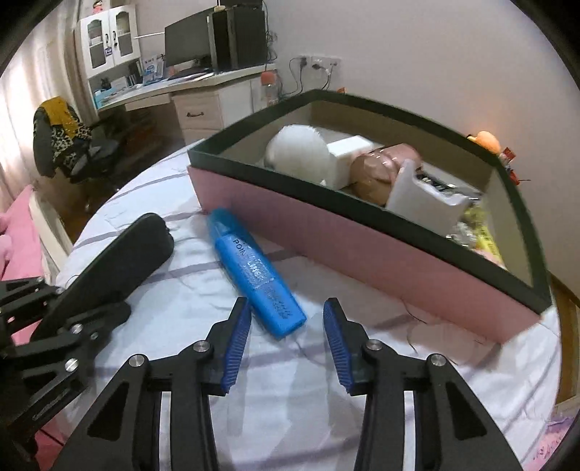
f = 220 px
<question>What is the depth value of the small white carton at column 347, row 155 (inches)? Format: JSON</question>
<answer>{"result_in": 7}</answer>
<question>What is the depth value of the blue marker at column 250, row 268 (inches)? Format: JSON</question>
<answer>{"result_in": 5}</answer>
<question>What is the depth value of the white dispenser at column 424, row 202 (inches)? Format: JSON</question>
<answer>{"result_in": 5}</answer>
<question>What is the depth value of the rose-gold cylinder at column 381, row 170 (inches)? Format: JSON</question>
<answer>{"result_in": 6}</answer>
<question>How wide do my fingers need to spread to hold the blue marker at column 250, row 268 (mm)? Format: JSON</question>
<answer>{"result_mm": 26}</answer>
